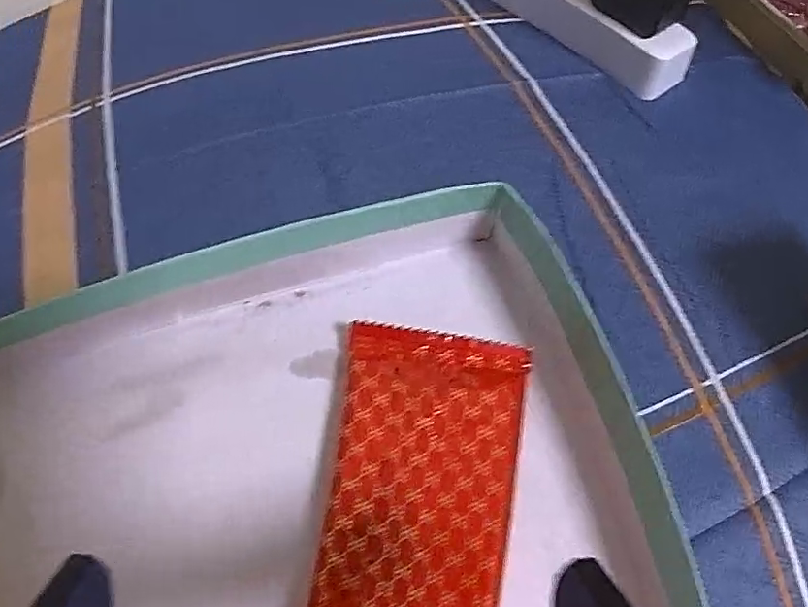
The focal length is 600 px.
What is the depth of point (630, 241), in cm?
21.1
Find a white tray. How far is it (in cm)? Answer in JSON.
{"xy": [151, 421], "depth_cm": 19.8}
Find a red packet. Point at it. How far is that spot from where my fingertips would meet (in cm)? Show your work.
Where the fingertips would meet: pixel (330, 556), depth ~ 12.9 cm
Red packet: pixel (410, 560), depth ~ 16.4 cm
Ahead = object depth - fingertip depth = 16.4 - 12.9 = 3.5 cm
Right of the fingertips ~ 2.3 cm
Down from the fingertips ~ 1.1 cm
Distance = sqrt(ahead**2 + right**2 + down**2) = sqrt(3.5**2 + 2.3**2 + 1.1**2) = 4.3 cm
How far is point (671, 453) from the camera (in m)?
0.179
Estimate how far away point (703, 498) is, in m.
0.172
